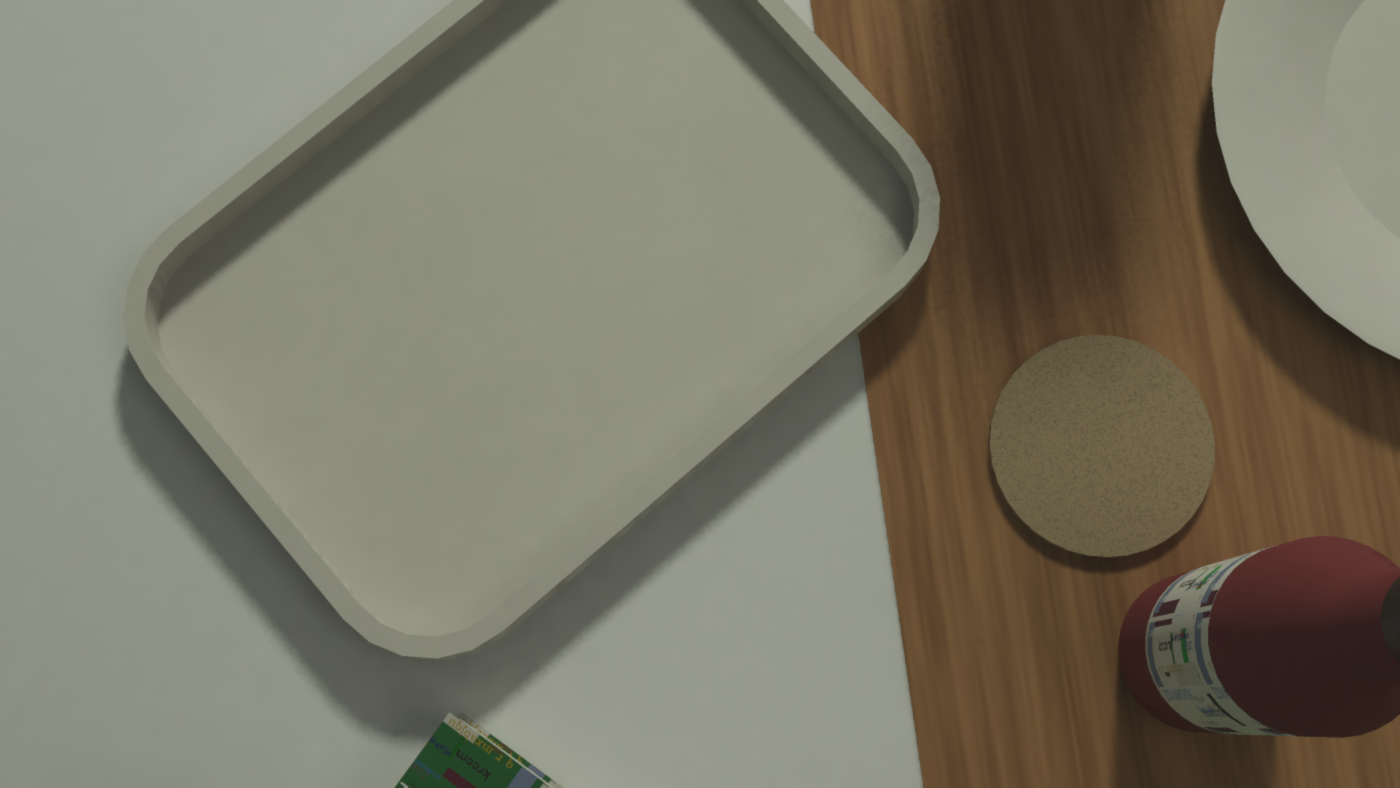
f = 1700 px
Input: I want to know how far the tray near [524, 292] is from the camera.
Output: roughly 0.67m
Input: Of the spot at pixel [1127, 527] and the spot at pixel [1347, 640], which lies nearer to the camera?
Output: the spot at pixel [1347, 640]
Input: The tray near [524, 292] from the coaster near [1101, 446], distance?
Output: roughly 0.23m
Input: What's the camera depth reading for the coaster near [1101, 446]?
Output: roughly 0.66m
